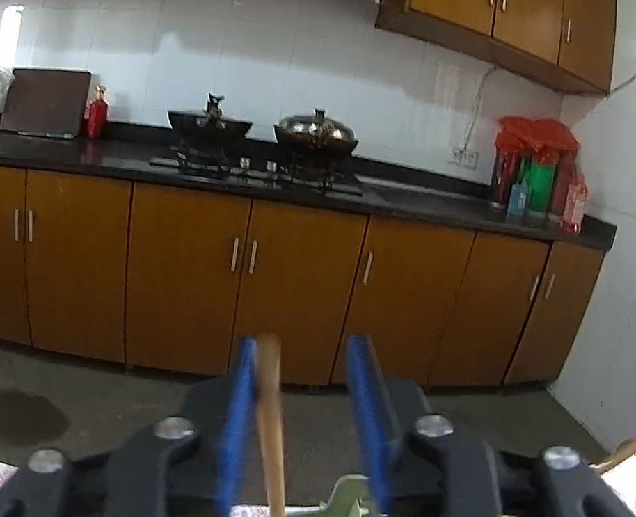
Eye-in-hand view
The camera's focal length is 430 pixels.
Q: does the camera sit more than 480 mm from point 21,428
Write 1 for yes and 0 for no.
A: 1
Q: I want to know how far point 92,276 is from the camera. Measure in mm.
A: Looks like 1268 mm.
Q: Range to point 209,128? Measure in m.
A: Looks like 1.332 m.
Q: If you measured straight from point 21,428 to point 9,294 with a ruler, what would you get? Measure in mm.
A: About 499 mm.
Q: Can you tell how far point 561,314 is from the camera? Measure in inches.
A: Maybe 65.6 in.
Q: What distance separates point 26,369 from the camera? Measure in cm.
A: Estimated at 125.3 cm.
